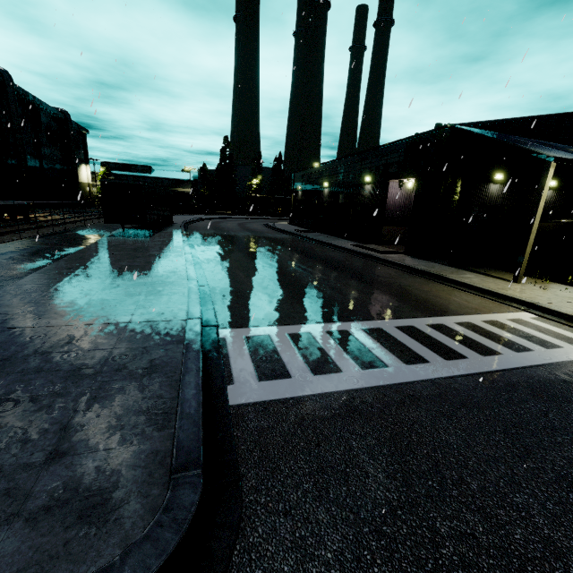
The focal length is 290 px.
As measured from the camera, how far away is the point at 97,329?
6.09 metres

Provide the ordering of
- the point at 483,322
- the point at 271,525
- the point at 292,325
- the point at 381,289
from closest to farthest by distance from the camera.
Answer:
the point at 271,525 < the point at 292,325 < the point at 483,322 < the point at 381,289

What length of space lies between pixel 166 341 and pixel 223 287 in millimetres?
4895

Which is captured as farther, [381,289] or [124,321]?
[381,289]

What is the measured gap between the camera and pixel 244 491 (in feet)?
10.4

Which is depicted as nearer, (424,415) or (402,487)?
(402,487)

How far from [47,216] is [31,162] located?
18.6 metres

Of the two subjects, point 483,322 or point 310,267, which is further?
point 310,267

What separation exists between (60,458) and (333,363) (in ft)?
14.5

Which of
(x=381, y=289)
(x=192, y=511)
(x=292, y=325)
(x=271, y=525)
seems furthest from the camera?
(x=381, y=289)

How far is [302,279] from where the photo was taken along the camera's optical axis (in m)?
12.5

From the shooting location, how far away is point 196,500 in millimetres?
2742

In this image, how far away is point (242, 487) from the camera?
320 centimetres

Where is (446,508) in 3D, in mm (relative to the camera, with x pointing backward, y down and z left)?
(-3109, 2415, -1734)

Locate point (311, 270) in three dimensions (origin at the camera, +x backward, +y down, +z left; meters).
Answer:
(-14.41, -0.79, -1.24)

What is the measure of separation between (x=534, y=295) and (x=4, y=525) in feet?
49.8

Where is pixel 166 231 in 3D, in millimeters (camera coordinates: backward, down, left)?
(-25125, -4829, 10482)

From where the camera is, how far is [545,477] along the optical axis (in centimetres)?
357

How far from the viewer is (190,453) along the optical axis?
3.24 meters

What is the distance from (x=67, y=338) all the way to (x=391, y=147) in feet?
76.7

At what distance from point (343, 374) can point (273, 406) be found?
1.65m

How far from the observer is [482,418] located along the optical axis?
456 cm

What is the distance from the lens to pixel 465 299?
36.6ft
